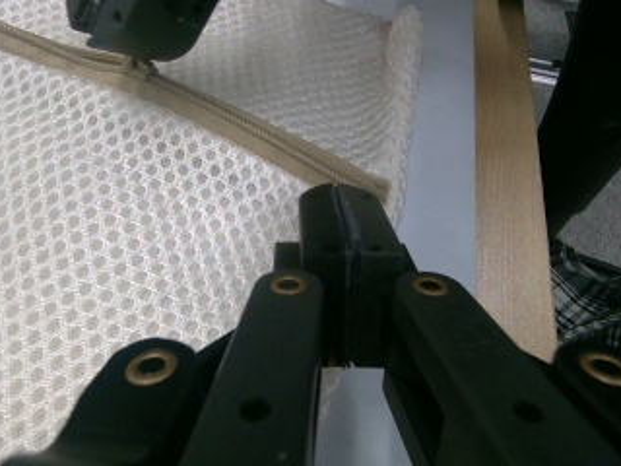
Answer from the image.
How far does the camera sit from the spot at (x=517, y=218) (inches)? Close to 5.9 in.
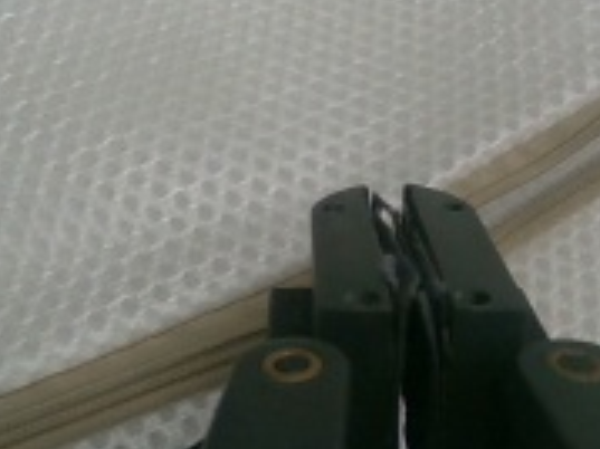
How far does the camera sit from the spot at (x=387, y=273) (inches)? Close to 3.3 in.
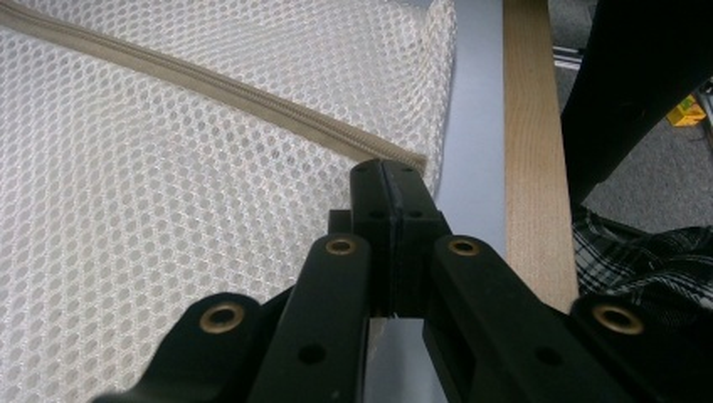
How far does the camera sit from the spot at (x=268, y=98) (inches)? Close to 5.1 in.
